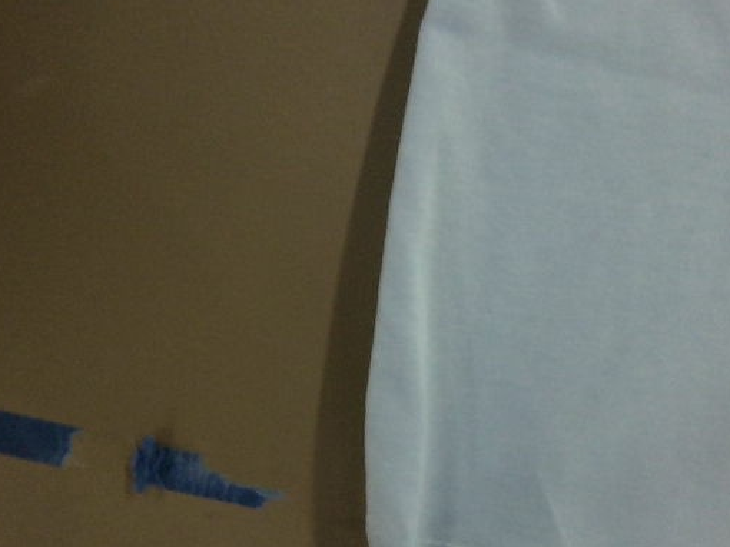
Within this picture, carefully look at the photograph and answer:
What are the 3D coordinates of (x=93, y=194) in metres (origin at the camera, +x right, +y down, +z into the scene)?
(-0.061, -0.018, 0.148)

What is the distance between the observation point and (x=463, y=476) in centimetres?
16.7

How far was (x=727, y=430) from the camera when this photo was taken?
17.3 centimetres

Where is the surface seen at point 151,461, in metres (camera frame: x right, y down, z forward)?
(-0.050, 0.044, 0.157)

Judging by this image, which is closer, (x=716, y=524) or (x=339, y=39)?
(x=339, y=39)

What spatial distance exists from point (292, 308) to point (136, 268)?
0.121ft

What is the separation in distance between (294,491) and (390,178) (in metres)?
0.08

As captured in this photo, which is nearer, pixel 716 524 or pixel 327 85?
pixel 327 85

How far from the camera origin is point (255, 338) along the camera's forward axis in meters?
0.16

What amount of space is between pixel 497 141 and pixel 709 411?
0.09 meters

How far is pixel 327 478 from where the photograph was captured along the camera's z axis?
6.38 inches

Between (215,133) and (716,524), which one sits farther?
(716,524)

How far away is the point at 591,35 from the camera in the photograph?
157 millimetres

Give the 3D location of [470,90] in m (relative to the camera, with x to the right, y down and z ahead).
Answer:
(0.025, -0.043, 0.155)

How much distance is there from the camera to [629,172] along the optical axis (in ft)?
0.53

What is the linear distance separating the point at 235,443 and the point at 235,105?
7.9 centimetres

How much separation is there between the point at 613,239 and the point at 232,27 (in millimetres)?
103

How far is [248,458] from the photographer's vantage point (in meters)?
0.16

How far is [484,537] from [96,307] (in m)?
0.11

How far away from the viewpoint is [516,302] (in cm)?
16.3

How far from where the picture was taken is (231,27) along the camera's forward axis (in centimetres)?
14.7
